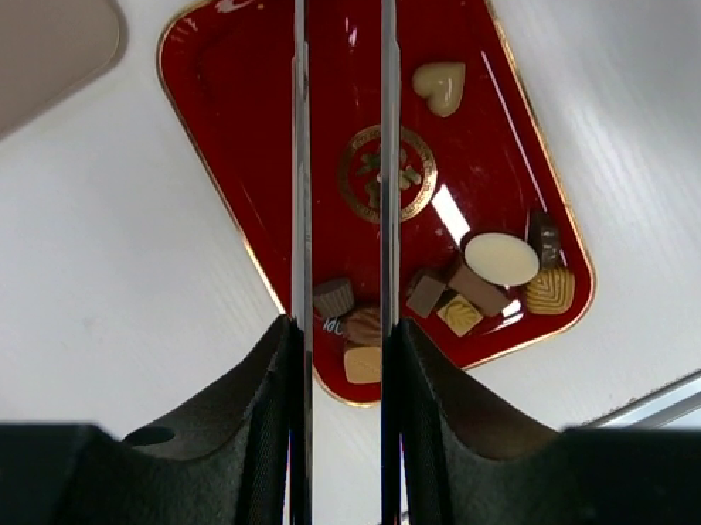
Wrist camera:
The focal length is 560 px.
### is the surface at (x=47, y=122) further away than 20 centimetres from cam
Yes.

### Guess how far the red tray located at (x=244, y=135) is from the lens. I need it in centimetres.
31.0 centimetres.

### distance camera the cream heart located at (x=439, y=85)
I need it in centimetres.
28.6 centimetres.

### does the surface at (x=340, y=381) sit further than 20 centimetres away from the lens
Yes.

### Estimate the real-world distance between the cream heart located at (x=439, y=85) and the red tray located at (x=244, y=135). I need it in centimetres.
11.0 centimetres.

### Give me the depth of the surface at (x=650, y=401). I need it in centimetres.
33.7 centimetres.

